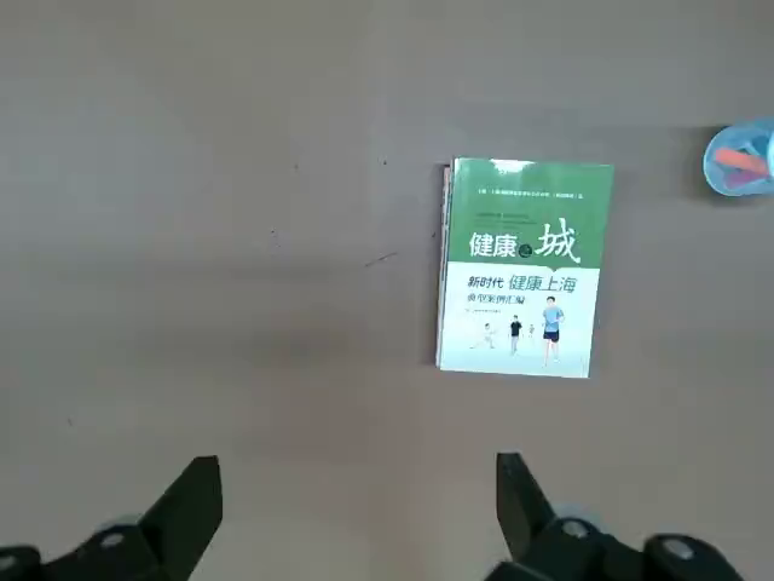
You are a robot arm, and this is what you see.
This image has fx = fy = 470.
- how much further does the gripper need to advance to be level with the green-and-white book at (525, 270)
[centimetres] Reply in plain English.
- Approx. 37.6 centimeters.
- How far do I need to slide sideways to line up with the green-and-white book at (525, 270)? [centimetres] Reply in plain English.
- 16.0 centimeters to the right.
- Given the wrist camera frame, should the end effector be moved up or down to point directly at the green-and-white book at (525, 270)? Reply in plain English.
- Should be up.
